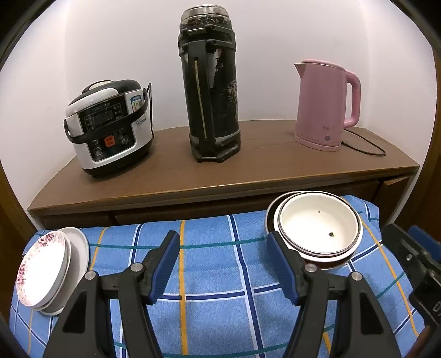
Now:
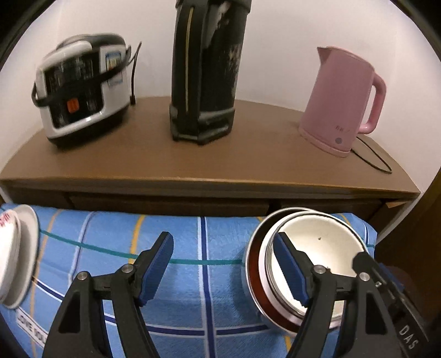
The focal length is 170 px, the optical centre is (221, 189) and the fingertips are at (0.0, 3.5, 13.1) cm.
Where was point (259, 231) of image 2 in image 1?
[270, 210]
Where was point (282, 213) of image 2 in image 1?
[285, 196]
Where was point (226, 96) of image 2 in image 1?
[232, 122]
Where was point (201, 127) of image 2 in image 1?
[218, 149]
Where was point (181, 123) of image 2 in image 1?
[201, 148]
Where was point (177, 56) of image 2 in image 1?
[190, 97]
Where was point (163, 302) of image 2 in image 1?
[210, 274]
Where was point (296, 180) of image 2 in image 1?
[296, 175]
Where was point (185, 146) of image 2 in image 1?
[208, 165]
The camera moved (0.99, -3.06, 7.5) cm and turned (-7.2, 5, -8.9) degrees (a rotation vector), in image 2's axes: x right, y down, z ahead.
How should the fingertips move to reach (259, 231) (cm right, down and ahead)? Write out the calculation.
Match in image 1: (270, 210)
Lens distortion: small
Without the rotation = (270, 210) rotated by (7.2, -5, 8.9) degrees = (252, 194)
Disparity in y = 194 − 231 = -37 px
Pixels from centre = 194 − 189 = 5 px
Depth = (focal length × move down − pixels from centre × move ahead) / disparity = (170 × (-3.06) − 5 × 7.5) / (-37) = (-520.2 − 37.5) / (-37) = -557.7 / (-37) = 15.1 cm
Right of the camera ≈ 3.4 cm
Down from the camera ≈ 3.9 cm
Offset = (right, down, depth) − fingertips = (3.4, 3.9, 15.1) − (0.0, 3.5, 13.1) = (3.4, 0.4, 2.0) cm
Would the fingertips close on that exact spot? no
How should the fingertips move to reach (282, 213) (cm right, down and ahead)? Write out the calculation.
Match in image 1: (285, 196)
Lens distortion: small
Without the rotation = (285, 196) rotated by (7.2, -5, 8.9) degrees = (268, 183)
Disparity in y = 183 − 213 = -30 px
Pixels from centre = 183 − 189 = -6 px
Depth = (focal length × move down − pixels from centre × move ahead) / disparity = (170 × (-3.06) − (-6) × 7.5) / (-30) = (-520.2 − (-45)) / (-30) = -475.2 / (-30) = 15.8 cm
Right of the camera ≈ 6.0 cm
Down from the camera ≈ 2.3 cm
Offset = (right, down, depth) − fingertips = (6.0, 2.3, 15.8) − (0.0, 3.5, 13.1) = (6.0, -1.2, 2.7) cm
Would the fingertips close on that exact spot? no
